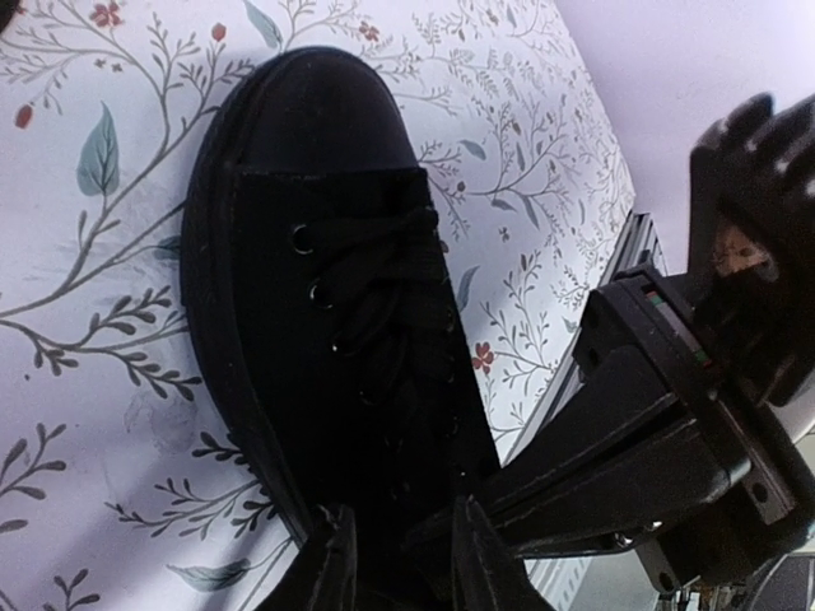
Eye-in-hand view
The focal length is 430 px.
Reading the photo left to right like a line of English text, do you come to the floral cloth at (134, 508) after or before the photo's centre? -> before
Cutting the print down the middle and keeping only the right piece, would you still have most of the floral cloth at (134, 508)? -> no
